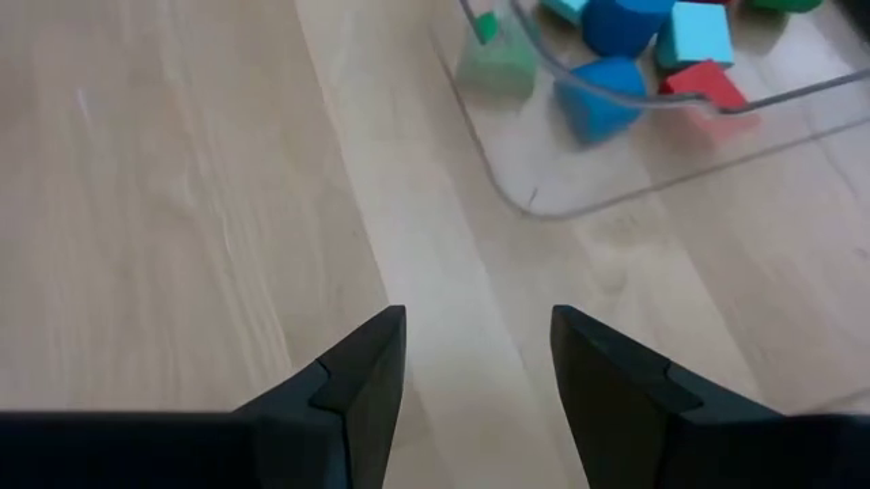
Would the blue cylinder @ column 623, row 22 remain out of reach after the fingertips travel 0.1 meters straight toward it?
Yes.
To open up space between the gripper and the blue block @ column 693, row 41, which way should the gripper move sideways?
Left.
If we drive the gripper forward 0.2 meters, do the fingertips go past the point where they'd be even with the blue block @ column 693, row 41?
Yes.
